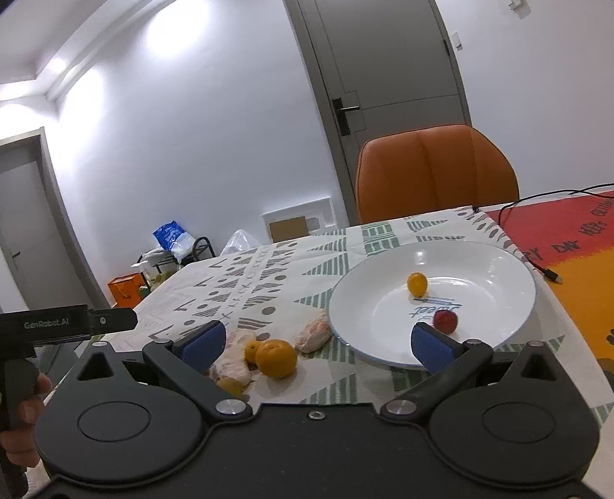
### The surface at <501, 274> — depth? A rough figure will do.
It's roughly 25 cm from the lens.

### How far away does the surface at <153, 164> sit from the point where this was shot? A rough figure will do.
188 cm from the camera.

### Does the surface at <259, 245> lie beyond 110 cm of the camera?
yes

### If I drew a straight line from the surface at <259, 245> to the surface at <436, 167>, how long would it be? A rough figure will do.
approx 133 cm

